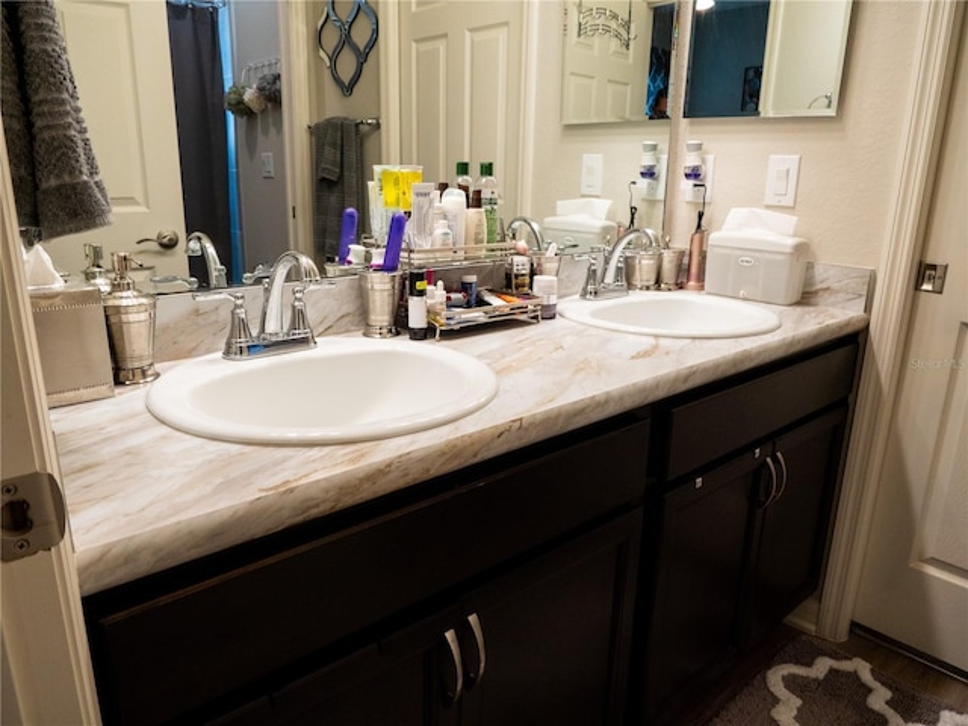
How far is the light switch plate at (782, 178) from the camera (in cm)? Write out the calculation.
Edges: (784, 154), (779, 207)
Actual span parallel to the image plane ≈ 13.3 cm
Apparent span = √((784 - 779)² + (207 - 154)²) = 53 px
Focal length ≈ 710 px
Distance from the camera = focal length × actual span / apparent span = 710 × 13.3 / 53 = 178.2 cm
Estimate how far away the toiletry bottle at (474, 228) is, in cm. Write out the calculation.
Edges: (475, 207), (475, 254)
Actual span parallel to the image plane ≈ 9.9 cm
Apparent span = 254 - 207 = 47 px
Distance from the camera = focal length × actual span / apparent span = 710 × 9.9 / 47 = 149.6 cm
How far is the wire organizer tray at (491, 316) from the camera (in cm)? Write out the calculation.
Edges: (428, 321), (540, 303)
Actual span parallel to the image plane ≈ 22.3 cm
Apparent span = √((540 - 428)² + (321 - 303)²) = 113 px
Distance from the camera = focal length × actual span / apparent span = 710 × 22.3 / 113 = 140.1 cm
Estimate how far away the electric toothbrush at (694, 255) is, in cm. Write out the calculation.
Edges: (701, 209), (694, 290)
Actual span parallel to the image plane ≈ 21.8 cm
Apparent span = √((701 - 694)² + (290 - 209)²) = 81 px
Distance from the camera = focal length × actual span / apparent span = 710 × 21.8 / 81 = 191.1 cm
